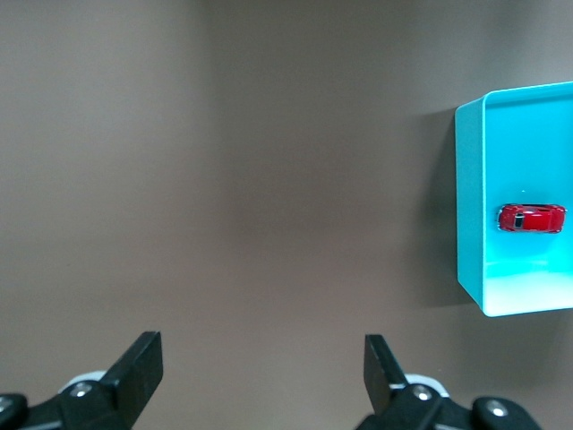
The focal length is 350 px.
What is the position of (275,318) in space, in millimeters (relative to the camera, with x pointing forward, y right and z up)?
(622, -24, -183)

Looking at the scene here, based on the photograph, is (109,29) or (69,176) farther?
(69,176)

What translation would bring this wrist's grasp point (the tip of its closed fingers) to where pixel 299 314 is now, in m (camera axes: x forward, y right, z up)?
(0.457, 0.030, -0.116)

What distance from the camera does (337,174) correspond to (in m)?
0.568

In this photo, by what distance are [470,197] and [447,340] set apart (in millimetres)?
281

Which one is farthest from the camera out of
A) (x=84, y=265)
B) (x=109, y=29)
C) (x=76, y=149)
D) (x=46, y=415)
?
(x=84, y=265)

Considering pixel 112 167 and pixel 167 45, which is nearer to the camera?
pixel 167 45

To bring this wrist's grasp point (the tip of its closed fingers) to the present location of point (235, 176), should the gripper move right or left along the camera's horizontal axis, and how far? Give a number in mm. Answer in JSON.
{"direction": "left", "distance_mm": 76}

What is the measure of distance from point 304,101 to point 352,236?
23.4 centimetres

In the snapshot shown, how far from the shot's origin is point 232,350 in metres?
0.636

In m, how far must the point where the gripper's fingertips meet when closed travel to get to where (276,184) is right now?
0.423

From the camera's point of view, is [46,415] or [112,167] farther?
[112,167]

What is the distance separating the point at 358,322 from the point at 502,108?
1.407 ft

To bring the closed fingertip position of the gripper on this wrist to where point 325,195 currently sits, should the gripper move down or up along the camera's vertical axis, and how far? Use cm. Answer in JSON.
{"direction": "up", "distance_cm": 9.4}

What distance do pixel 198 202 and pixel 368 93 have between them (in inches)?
12.82

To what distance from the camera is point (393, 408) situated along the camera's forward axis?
9.8 cm

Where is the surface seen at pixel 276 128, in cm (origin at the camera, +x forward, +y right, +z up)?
(55.3, -2.0, 14.0)

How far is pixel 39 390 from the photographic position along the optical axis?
2.145 ft

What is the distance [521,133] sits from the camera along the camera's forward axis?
0.555 metres

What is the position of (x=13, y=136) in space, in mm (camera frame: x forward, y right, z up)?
(556, -445, 129)

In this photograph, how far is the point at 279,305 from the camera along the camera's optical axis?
617 millimetres

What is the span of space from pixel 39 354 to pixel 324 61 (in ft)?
2.376

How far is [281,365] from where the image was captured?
2.108 feet

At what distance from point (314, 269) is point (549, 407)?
53.5 cm

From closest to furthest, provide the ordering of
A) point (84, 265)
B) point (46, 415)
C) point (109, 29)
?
point (46, 415)
point (109, 29)
point (84, 265)

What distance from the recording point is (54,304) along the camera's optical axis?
0.617 meters

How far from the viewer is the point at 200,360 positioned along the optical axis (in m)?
0.640
